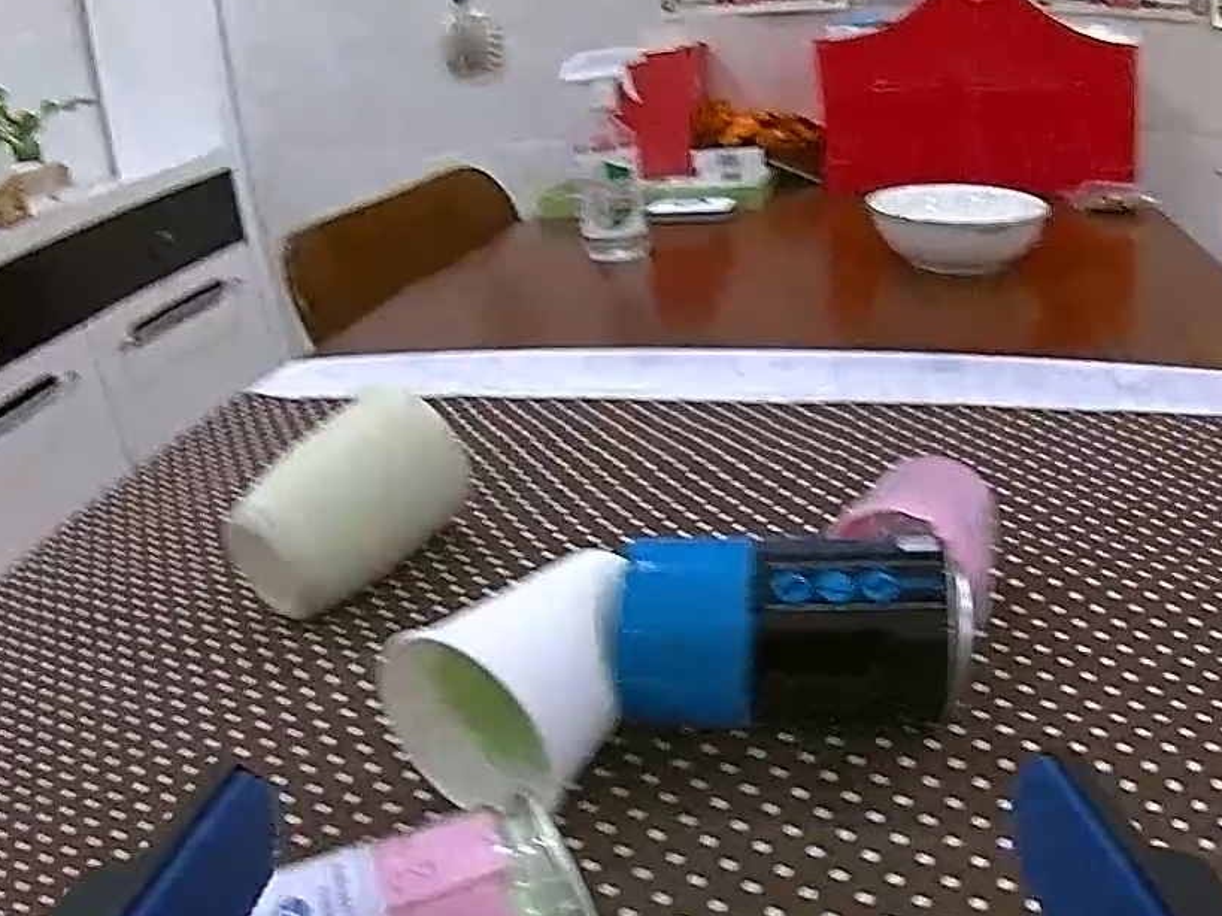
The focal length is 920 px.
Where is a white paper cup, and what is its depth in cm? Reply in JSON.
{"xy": [542, 636], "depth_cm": 29.1}
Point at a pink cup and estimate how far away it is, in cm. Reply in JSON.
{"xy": [922, 494], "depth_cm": 34.0}
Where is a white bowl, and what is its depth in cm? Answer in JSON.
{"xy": [939, 226], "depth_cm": 74.3}
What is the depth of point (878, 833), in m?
0.277
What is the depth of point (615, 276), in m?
0.872
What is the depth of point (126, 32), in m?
1.464
